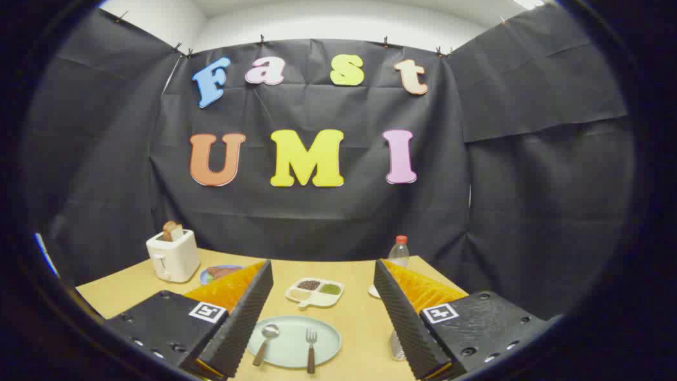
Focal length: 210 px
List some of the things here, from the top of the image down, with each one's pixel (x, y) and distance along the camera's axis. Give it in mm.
- yellow letter: [347, 70], 1073 mm
- orange letter: [409, 70], 1080 mm
- blue letter: [206, 78], 954 mm
- orange letter: [201, 144], 930 mm
- yellow letter: [323, 152], 1022 mm
- plastic bottle with red cap: [399, 255], 512 mm
- white divided dish: [305, 298], 492 mm

